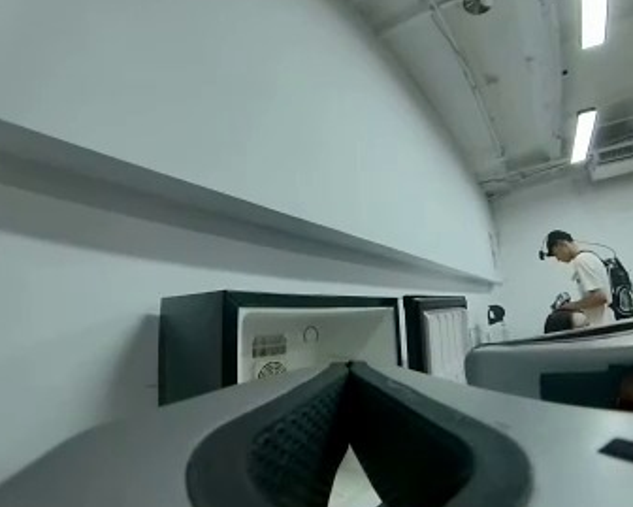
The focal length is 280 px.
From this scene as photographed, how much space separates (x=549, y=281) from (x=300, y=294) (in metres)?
4.561

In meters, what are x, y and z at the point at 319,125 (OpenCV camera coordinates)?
(0.006, -0.451, 0.939)

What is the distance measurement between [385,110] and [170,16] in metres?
1.201

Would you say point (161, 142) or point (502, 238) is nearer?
point (161, 142)

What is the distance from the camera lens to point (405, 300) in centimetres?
60.0

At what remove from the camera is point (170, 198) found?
2.133 ft

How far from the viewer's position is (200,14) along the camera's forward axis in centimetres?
60.6

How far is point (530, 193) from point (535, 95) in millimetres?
2016

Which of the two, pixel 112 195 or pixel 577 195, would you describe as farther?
pixel 577 195

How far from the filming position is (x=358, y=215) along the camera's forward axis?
1.030 meters

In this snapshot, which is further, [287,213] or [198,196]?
[287,213]

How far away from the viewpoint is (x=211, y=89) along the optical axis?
622 millimetres

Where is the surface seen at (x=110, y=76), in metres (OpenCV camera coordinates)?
(-0.417, -0.339, 0.438)

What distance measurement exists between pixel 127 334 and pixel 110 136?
0.403 metres

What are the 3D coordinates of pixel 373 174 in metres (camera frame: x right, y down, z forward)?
(0.248, -0.344, 1.183)

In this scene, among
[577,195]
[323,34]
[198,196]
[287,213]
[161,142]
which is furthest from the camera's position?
[577,195]

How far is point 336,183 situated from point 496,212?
13.931 feet

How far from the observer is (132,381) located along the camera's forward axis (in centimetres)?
54.0

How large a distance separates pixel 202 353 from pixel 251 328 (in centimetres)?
21.5

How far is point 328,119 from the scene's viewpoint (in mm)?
992

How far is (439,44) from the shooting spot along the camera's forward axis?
168.5 cm

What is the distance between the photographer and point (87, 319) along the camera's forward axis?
1.632 feet

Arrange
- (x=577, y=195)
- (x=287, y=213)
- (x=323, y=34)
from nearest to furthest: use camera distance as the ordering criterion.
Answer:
(x=287, y=213), (x=323, y=34), (x=577, y=195)
